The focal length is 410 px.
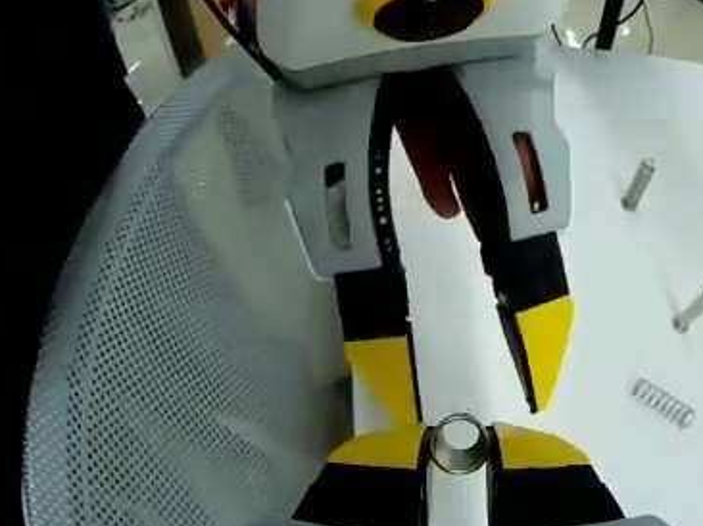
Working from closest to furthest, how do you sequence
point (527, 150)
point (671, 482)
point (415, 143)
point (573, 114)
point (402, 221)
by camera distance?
1. point (527, 150)
2. point (415, 143)
3. point (671, 482)
4. point (402, 221)
5. point (573, 114)

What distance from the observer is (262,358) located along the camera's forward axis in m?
0.288

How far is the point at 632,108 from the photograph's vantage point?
15.34 inches

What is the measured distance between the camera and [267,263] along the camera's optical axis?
307 mm

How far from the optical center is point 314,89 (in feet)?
0.380

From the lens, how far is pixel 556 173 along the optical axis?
112 mm

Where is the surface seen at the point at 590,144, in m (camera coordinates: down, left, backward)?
(-0.127, -0.247, -0.361)

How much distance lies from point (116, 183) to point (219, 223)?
8.6 cm

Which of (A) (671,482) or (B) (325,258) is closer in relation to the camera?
(B) (325,258)

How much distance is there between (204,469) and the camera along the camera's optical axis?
0.735ft

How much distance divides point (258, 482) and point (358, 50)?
270mm

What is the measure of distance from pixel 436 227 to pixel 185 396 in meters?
0.234

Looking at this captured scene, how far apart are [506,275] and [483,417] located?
158mm

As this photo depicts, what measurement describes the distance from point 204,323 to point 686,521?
351mm

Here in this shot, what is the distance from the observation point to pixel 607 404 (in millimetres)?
223

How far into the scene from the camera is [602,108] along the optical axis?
1.297ft

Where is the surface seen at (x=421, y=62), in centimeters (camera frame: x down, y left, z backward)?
(-5.7, -1.7, -10.4)

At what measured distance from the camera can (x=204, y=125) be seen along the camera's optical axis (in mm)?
259

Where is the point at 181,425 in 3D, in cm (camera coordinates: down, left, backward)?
(9.8, 11.0, -22.3)

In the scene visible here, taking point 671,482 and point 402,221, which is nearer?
point 671,482

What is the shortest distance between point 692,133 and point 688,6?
13.537 ft

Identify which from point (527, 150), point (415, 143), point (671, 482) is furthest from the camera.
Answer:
point (671, 482)

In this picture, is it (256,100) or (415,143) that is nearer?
(415,143)
